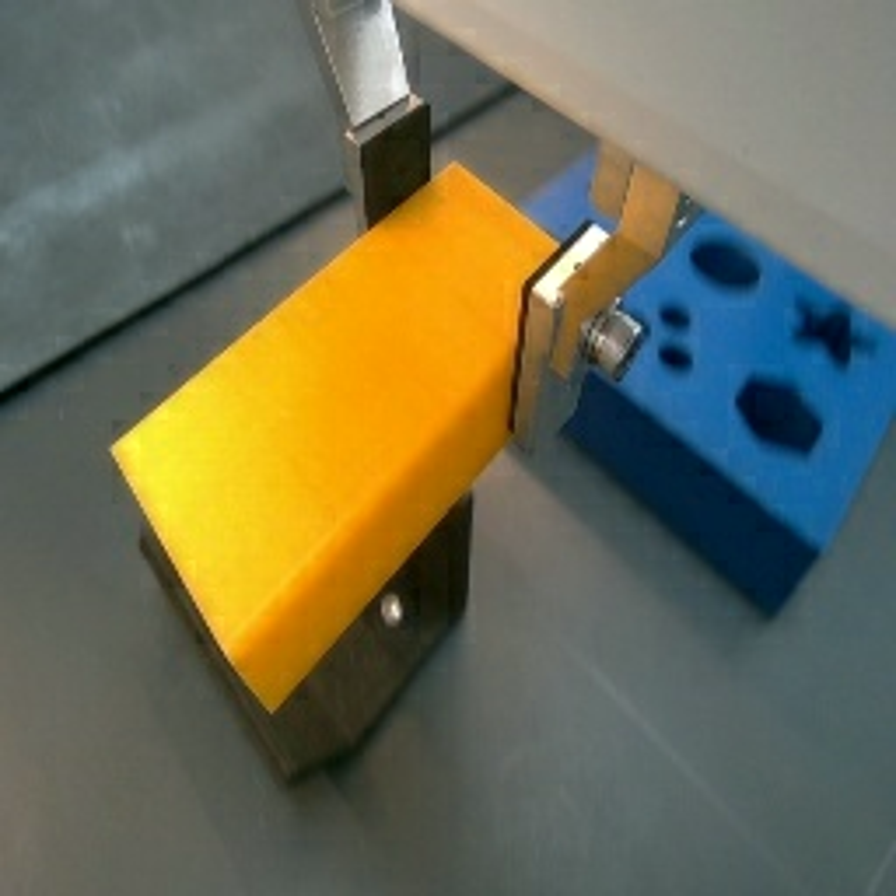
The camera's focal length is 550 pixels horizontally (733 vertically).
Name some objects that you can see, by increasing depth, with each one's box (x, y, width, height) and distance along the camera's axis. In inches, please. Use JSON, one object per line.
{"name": "black plastic part", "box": [140, 494, 332, 286], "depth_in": 9.8}
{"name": "blue block with holes", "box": [528, 158, 368, 454], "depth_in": 11.9}

